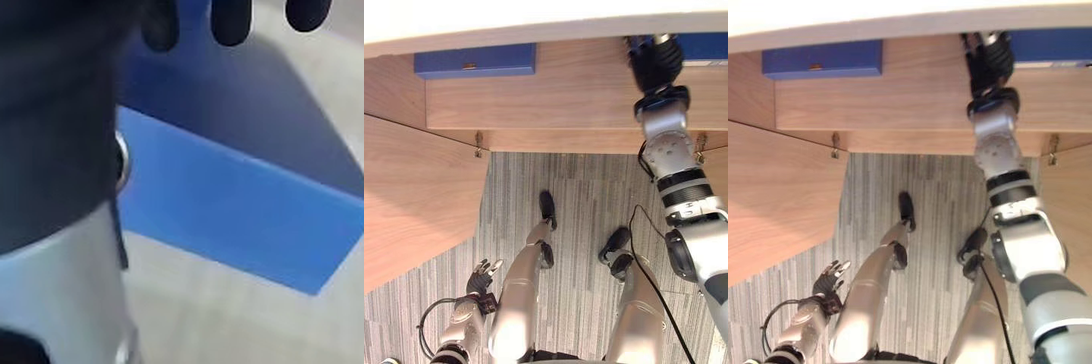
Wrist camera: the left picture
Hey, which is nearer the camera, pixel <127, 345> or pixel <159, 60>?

Pixel <127, 345>

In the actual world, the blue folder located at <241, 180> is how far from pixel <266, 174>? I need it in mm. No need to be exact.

9 millimeters

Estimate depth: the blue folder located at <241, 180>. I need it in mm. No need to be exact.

155 millimeters

